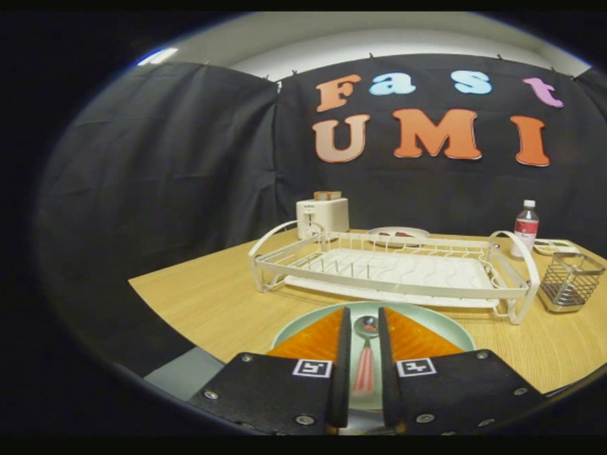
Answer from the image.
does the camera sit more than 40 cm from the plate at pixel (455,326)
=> No.
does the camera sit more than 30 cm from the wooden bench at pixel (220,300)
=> Yes.
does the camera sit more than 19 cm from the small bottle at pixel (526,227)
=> Yes.
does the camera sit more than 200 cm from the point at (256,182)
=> No.
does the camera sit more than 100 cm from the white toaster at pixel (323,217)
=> No.
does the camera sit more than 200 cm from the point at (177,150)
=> No.
